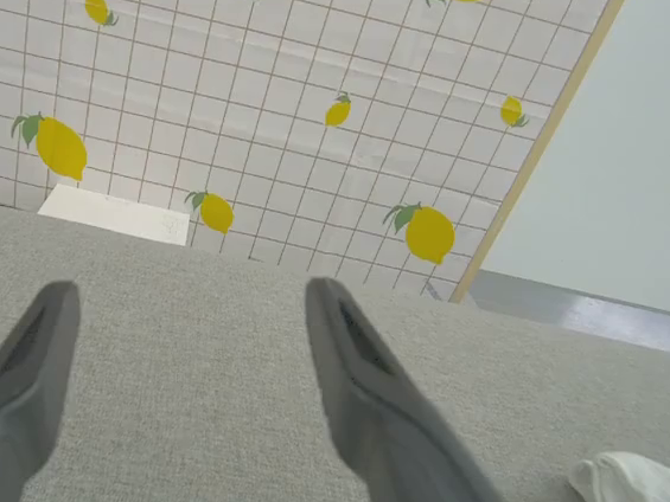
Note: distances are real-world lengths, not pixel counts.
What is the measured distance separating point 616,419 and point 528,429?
0.241 feet

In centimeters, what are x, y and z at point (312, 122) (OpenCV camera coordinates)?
(-3.5, -19.1, 88.4)

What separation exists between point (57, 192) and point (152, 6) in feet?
1.028

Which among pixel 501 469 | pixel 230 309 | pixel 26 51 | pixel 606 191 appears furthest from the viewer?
pixel 606 191

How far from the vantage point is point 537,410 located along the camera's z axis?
37.0 centimetres

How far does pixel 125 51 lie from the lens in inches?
30.78

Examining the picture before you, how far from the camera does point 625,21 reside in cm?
107.8

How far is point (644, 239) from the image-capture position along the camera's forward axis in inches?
51.25

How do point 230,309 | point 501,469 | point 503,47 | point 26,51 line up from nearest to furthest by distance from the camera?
point 501,469 < point 230,309 < point 26,51 < point 503,47

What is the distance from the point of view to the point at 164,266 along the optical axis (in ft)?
1.222

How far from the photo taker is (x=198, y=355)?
0.987ft

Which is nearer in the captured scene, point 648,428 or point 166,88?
point 648,428

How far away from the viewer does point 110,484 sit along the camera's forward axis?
21.2 cm

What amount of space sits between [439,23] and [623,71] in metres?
0.429

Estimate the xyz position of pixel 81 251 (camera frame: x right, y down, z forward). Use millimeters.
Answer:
(-163, 0, 356)

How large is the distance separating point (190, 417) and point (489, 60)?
75.9 cm

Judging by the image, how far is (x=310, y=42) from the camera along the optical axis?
826 millimetres

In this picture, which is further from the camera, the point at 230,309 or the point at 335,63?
the point at 335,63

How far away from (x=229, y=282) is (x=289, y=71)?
1.750 feet

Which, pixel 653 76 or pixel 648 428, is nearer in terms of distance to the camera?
pixel 648 428

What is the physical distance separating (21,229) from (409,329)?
26.5 centimetres

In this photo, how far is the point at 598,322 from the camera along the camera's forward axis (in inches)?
54.81

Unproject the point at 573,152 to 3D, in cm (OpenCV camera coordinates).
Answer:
(40.8, -17.7, 118.3)
